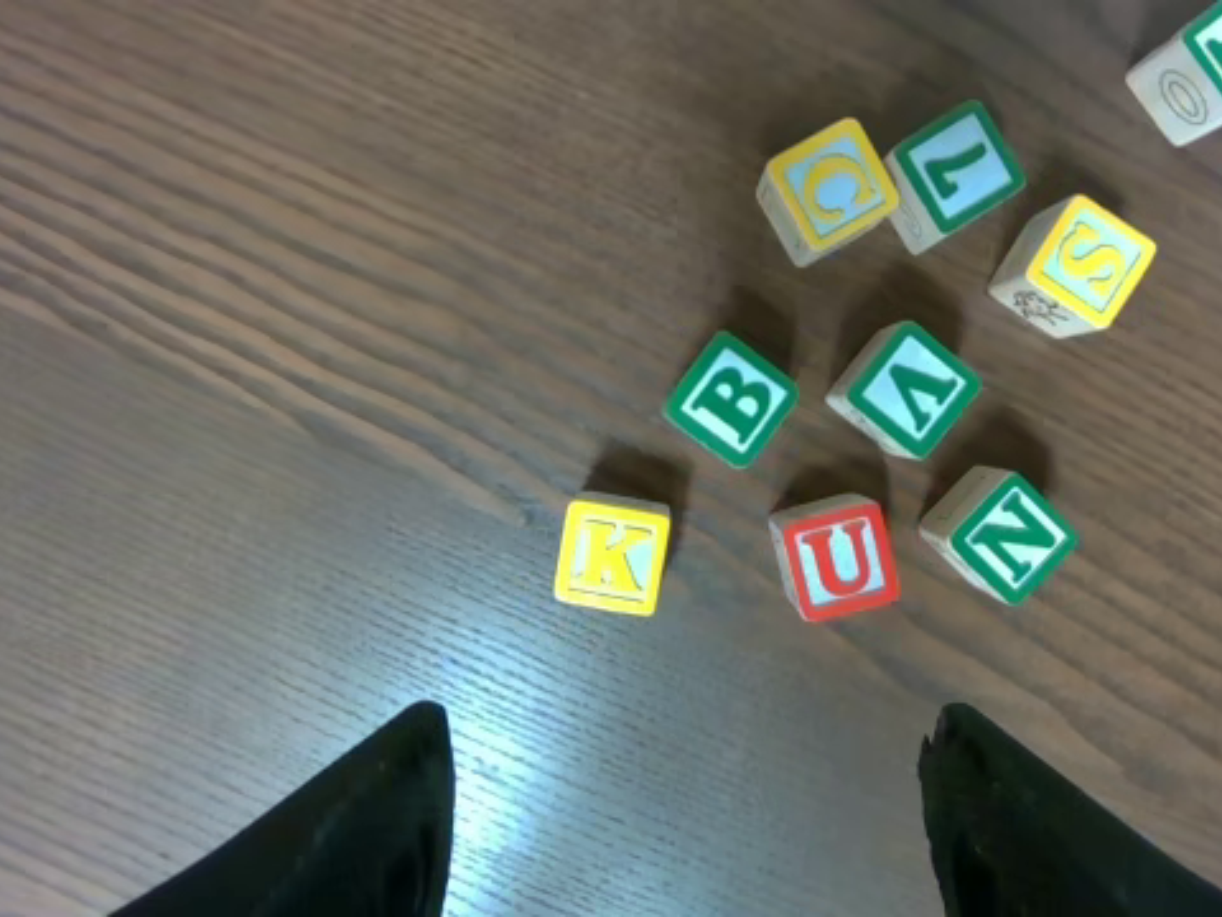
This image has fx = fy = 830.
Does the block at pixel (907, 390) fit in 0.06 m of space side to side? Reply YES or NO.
YES
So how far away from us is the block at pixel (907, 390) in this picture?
around 24.0 cm
